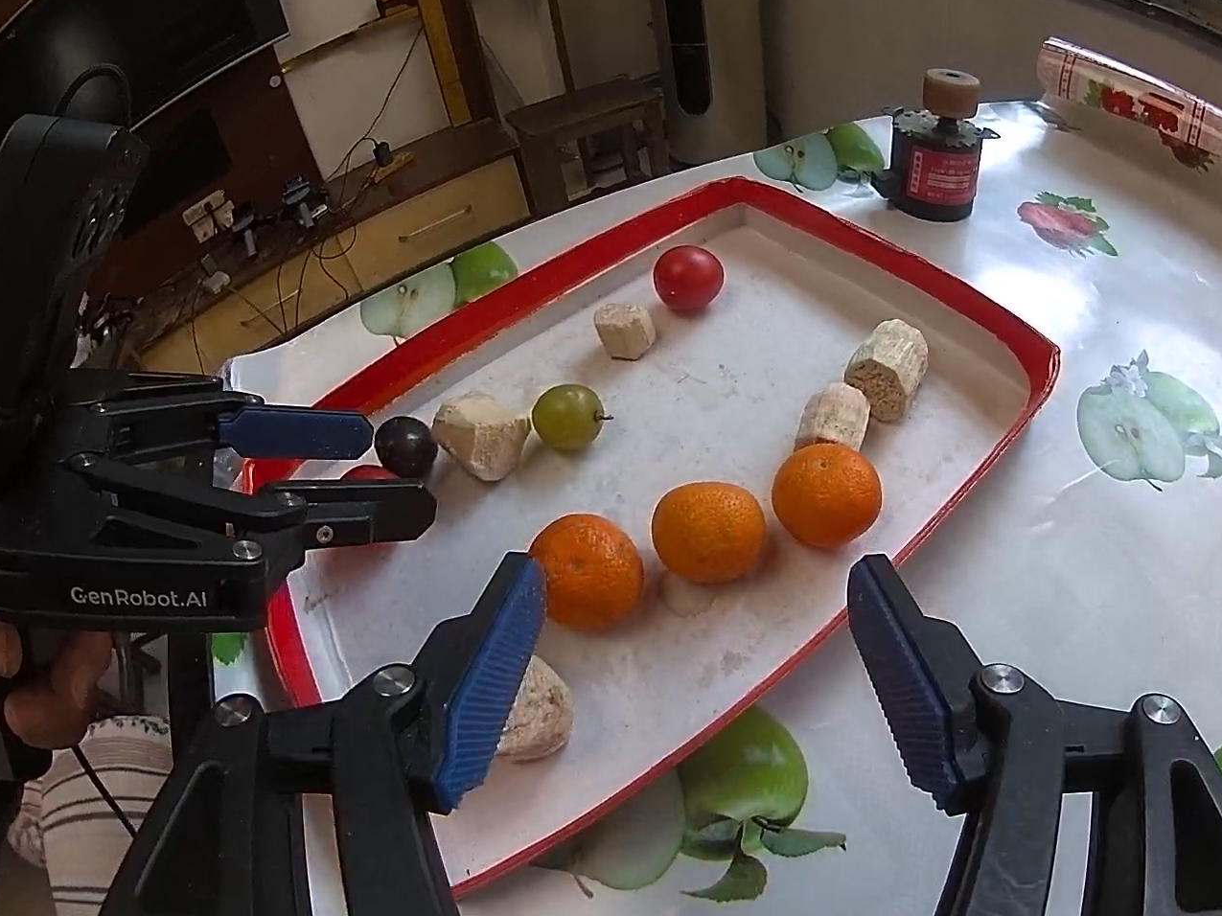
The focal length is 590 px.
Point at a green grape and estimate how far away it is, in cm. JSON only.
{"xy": [566, 416], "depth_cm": 22.1}
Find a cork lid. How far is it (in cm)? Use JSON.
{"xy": [951, 93], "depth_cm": 27.4}
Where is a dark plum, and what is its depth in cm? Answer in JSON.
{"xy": [405, 445], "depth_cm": 21.6}
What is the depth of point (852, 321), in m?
0.27
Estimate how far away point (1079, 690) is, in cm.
14.6
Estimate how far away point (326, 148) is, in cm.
158.1
